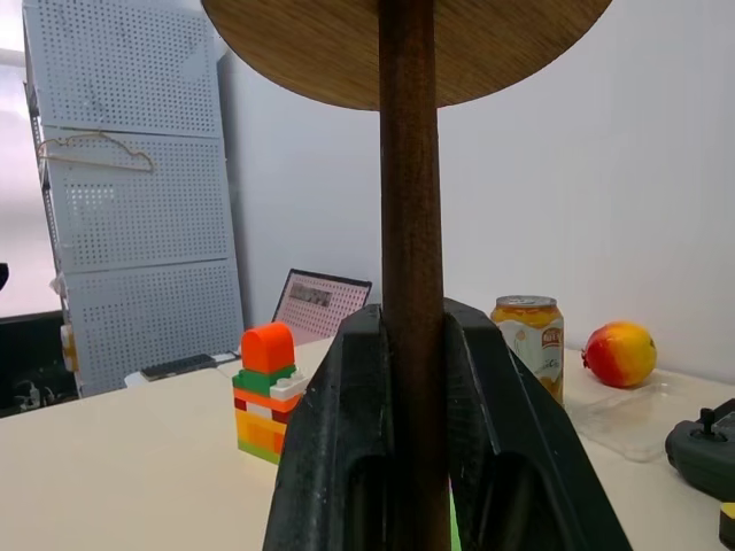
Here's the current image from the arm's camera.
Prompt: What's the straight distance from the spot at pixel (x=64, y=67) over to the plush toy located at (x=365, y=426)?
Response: This photo doesn't show any plush toy.

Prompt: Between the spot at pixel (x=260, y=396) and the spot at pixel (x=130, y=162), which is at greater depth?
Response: The spot at pixel (x=130, y=162).

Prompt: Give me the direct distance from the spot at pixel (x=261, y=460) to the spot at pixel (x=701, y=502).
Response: 12.7 in.

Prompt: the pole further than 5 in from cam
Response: No.

